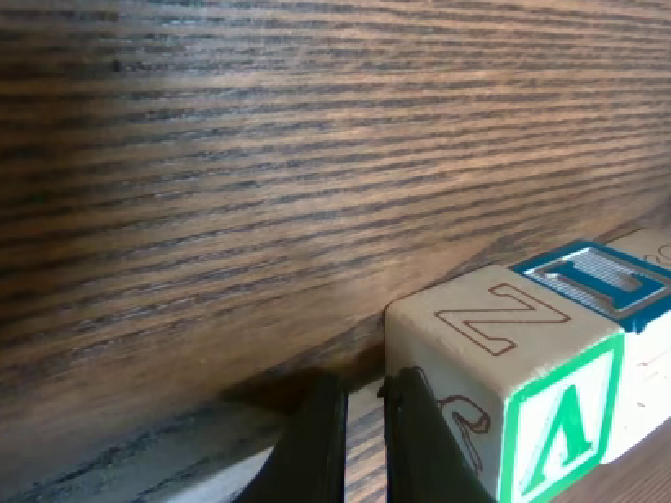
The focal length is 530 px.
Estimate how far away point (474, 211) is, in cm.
10.5
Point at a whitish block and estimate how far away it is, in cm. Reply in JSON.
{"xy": [515, 350], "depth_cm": 8.5}
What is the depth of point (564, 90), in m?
0.110
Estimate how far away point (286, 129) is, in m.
0.078
